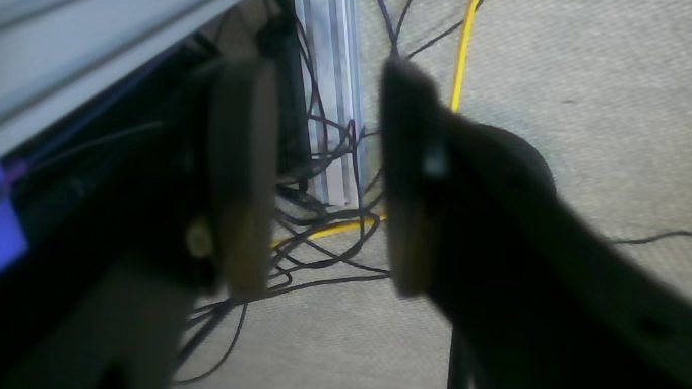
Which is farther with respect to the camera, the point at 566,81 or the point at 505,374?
the point at 566,81

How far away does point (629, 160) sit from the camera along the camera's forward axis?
2.254 feet

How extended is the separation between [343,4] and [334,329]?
0.595 meters

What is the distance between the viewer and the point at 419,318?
37.27 inches

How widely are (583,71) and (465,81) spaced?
132 mm

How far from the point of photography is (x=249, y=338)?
3.581ft

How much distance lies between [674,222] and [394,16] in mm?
435

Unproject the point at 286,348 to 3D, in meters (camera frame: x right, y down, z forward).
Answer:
(-0.114, 0.285, 1.081)

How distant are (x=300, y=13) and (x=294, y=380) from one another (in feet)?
2.458

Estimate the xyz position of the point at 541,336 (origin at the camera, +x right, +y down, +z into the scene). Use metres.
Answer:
(0.023, 0.017, 0.070)

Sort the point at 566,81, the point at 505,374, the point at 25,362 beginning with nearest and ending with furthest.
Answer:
the point at 25,362 < the point at 505,374 < the point at 566,81

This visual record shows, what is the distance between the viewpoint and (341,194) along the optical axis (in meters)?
0.766

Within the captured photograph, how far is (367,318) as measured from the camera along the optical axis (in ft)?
3.203

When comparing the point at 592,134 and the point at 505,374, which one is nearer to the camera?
the point at 505,374

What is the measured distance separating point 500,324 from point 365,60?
0.634m

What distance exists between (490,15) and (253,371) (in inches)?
32.78

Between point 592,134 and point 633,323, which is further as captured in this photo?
point 592,134

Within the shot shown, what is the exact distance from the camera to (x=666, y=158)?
2.213 ft

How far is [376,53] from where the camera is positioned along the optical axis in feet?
2.228

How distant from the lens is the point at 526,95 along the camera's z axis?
2.191 ft

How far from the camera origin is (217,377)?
118.6 cm

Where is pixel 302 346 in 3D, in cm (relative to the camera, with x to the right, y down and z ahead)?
(-8.2, 27.6, 106.4)

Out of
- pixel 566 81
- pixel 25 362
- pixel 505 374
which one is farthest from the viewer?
pixel 566 81
